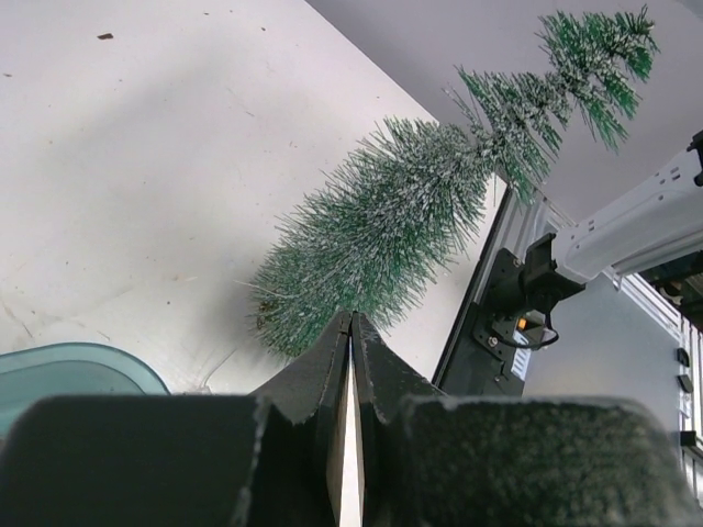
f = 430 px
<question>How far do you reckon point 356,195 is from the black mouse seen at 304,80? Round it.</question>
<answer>no black mouse visible</answer>
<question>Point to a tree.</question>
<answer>385,231</answer>
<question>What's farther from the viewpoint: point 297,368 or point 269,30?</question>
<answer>point 269,30</answer>
